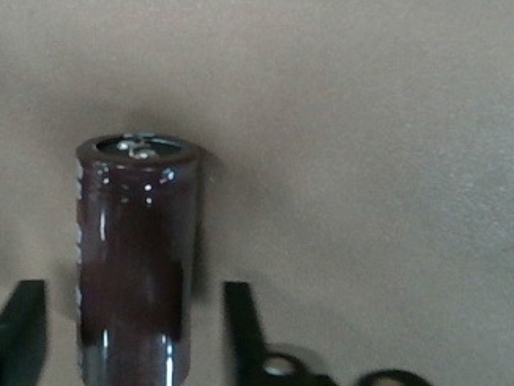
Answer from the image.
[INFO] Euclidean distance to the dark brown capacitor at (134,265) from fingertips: 38 millimeters.
